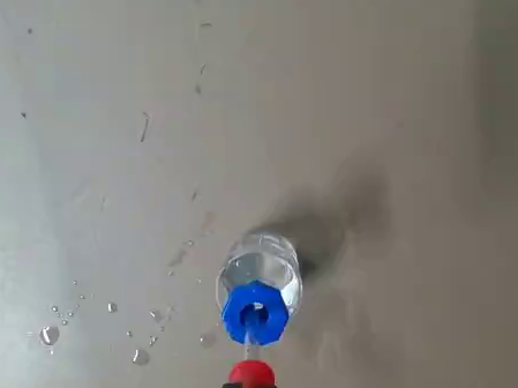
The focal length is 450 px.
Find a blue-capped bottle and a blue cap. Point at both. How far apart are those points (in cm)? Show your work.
Blue-capped bottle: at (260, 282), depth: about 24.4 cm
Blue cap: at (255, 308), depth: about 24.3 cm
Difference across the image: about 1.5 cm
Depth difference = 24.4 - 24.3 = 0.1 cm
Distance = sqrt(difference across the image^2 + depth difference^2) = sqrt(1.5^2 + 0.1^2) = 1.5 cm
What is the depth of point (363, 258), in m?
0.34
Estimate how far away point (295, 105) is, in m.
0.32
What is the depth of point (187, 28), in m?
0.30
